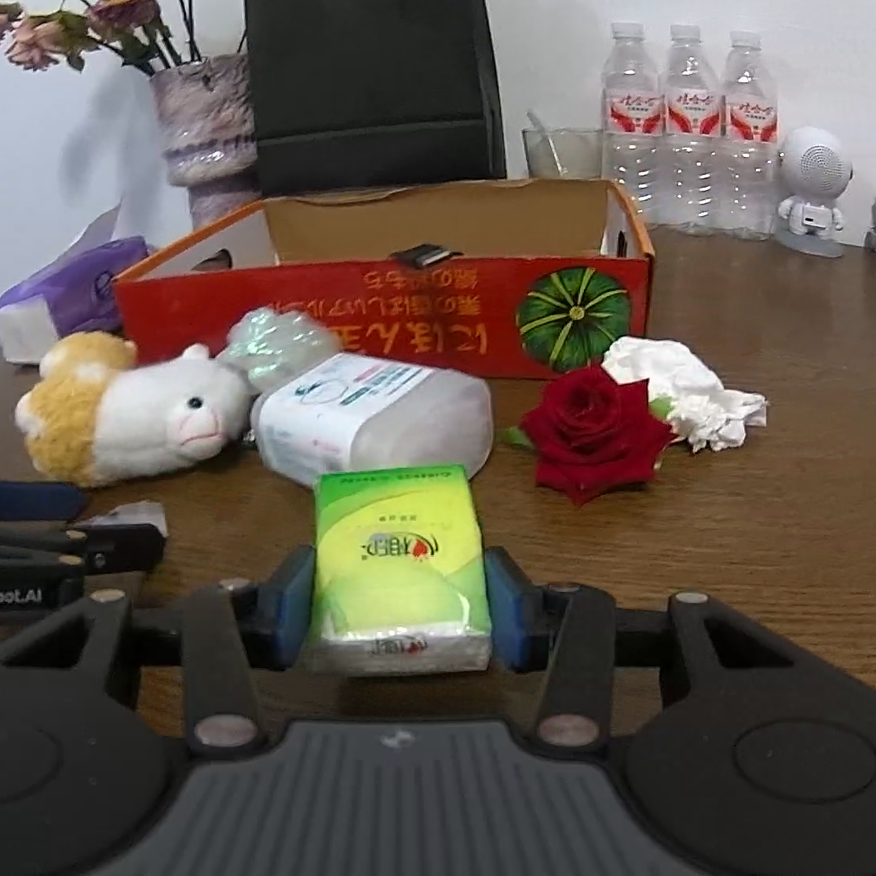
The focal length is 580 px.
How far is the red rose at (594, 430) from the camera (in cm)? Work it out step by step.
Physical size ≈ 4.9 cm
Endpoints: (573, 371), (615, 487)
Apparent size = √((615 - 573)² + (487 - 371)²) = 123 px
Depth = focal length · physical size / apparent size = 580 · 4.9 / 123 = 23.1 cm
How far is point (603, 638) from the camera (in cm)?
7.7
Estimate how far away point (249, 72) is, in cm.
52.4
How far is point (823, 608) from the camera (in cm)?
15.4
